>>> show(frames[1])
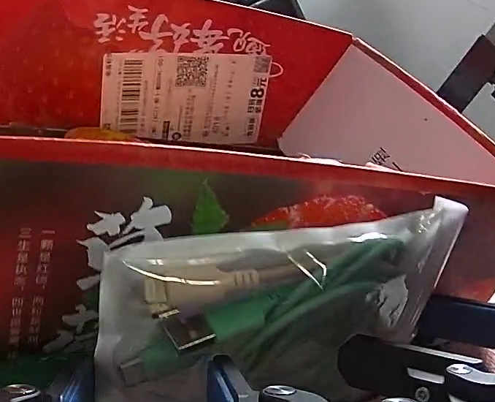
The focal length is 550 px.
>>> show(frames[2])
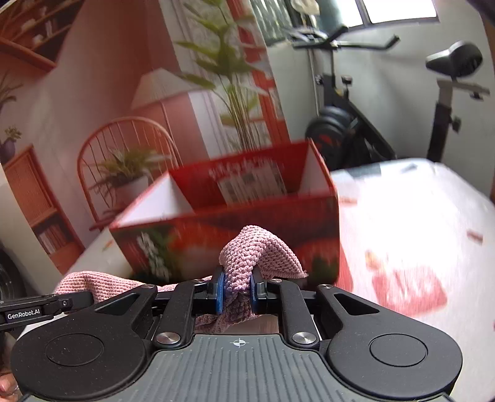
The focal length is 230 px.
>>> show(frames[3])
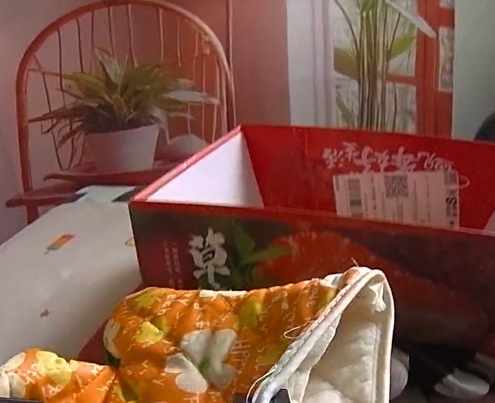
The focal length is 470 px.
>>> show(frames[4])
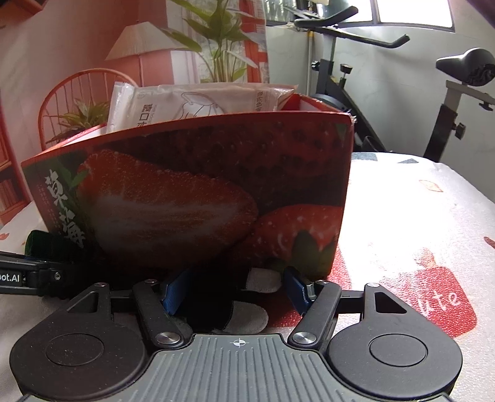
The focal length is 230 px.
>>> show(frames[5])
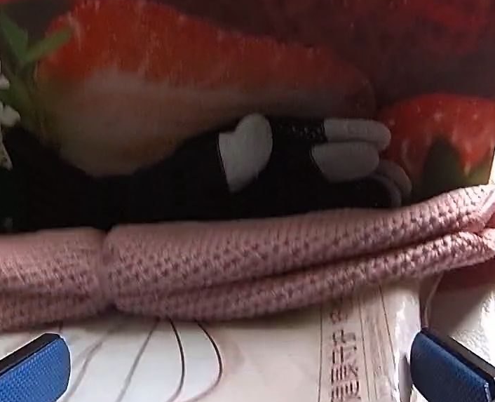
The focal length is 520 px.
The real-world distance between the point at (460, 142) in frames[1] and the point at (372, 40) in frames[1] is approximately 0.99 m.
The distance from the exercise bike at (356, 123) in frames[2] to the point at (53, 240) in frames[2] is 1.42 m.
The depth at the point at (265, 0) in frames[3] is 0.86 m.
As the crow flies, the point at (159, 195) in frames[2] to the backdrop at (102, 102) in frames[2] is 0.57 m.
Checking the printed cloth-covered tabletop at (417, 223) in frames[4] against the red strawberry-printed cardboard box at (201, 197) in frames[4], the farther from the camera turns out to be the printed cloth-covered tabletop.
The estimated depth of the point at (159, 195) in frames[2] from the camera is 0.43 m.
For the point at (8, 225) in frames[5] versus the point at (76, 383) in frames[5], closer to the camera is the point at (76, 383) in frames[5].
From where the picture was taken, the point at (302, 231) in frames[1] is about 0.18 m away.
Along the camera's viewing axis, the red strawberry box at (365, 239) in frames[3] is 0.28 m out.
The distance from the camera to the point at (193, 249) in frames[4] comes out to 0.17 m.
